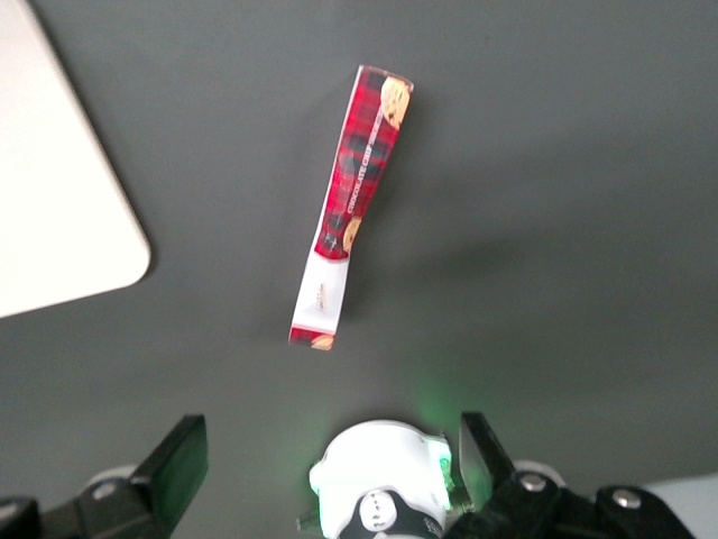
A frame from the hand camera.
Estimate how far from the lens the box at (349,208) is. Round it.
0.37 m

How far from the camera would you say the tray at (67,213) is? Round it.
0.43 m

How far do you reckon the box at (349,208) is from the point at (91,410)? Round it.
0.43 m

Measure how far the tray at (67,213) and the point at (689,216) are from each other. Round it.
0.65 m

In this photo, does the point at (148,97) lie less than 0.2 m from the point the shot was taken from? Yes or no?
No

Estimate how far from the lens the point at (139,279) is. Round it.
0.47 m

